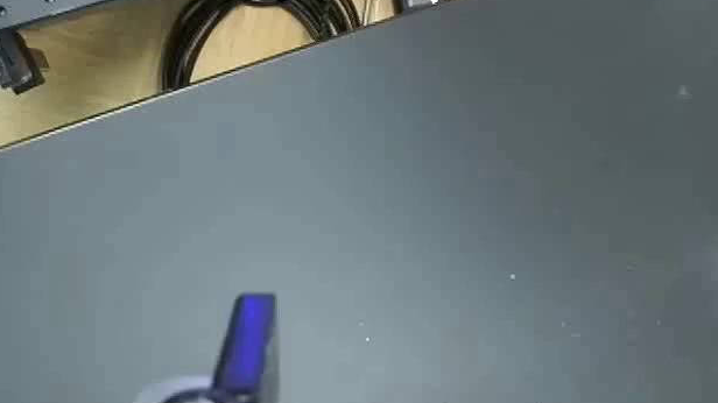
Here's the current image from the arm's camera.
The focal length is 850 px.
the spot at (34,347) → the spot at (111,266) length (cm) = 7.4
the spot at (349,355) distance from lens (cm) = 62.9
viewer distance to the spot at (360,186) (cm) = 61.0
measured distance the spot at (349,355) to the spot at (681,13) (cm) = 36.1
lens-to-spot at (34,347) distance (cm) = 56.6
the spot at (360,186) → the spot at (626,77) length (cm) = 22.2
